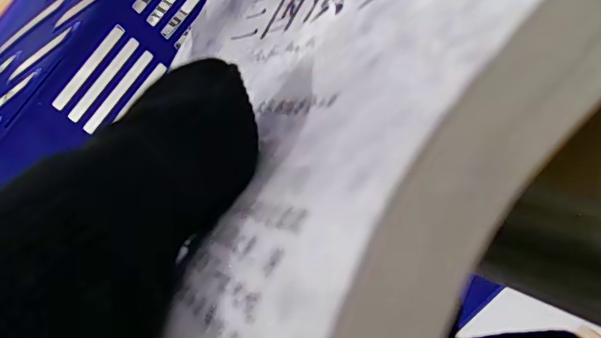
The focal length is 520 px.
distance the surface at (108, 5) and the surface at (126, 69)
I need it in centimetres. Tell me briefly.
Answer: Taking depth into account, the surface at (108, 5) and the surface at (126, 69) are 2.7 cm apart.
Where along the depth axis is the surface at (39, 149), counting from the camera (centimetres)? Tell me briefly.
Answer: In this image, the depth of the surface at (39, 149) is roughly 23.4 cm.
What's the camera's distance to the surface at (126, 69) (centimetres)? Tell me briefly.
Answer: In this image, the depth of the surface at (126, 69) is roughly 24.5 cm.
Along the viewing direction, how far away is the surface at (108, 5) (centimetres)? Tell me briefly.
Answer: Along the camera's viewing axis, the surface at (108, 5) is 23.8 cm out.
